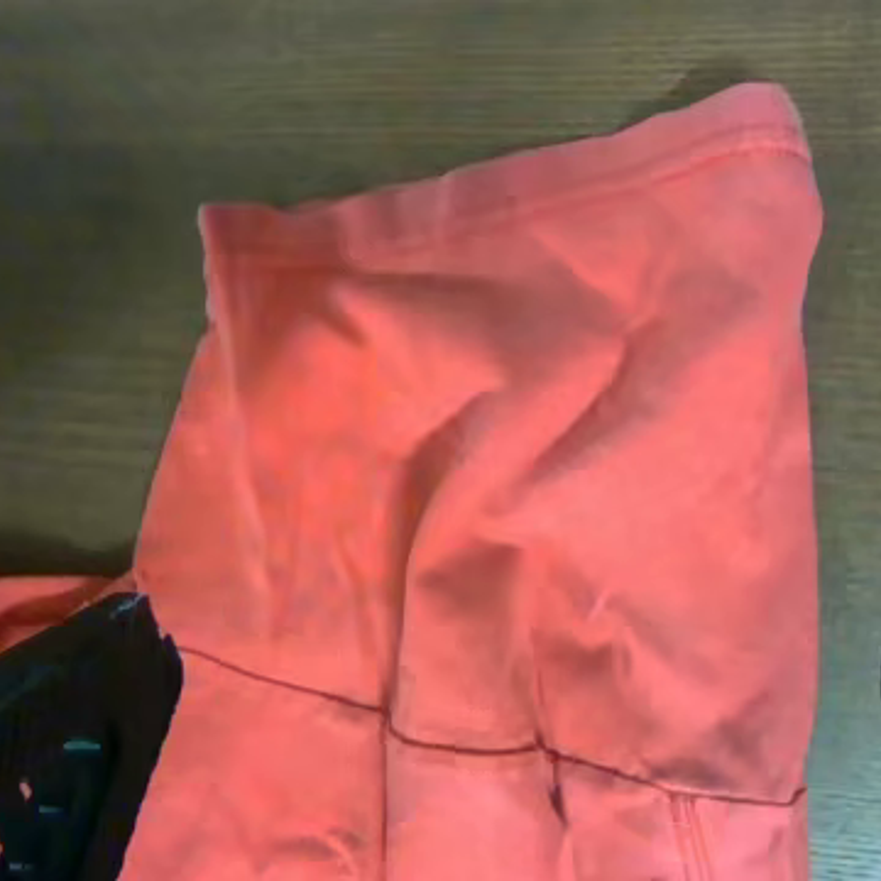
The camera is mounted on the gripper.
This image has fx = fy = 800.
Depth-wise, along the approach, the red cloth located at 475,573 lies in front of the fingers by 11 centimeters.
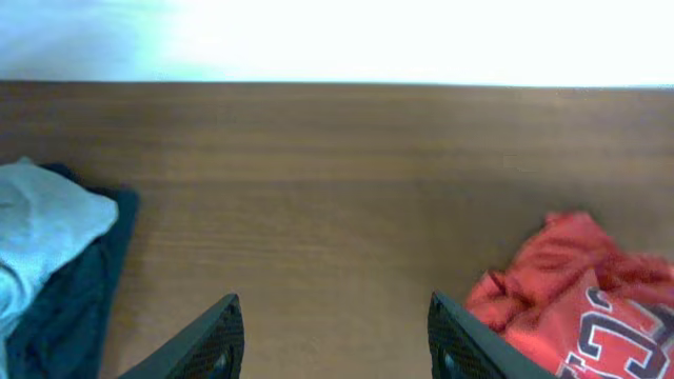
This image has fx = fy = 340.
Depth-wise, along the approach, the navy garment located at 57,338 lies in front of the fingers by 14 centimeters.
